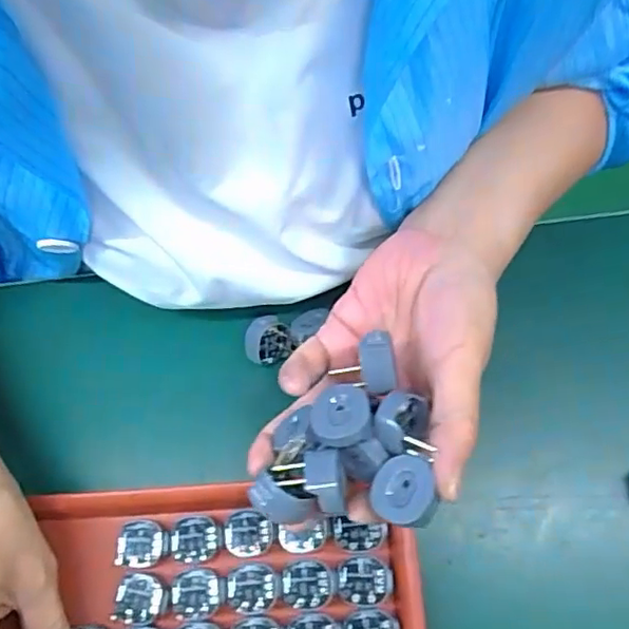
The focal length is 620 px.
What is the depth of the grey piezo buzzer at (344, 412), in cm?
26.9
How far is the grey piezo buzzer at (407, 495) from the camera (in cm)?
25.9
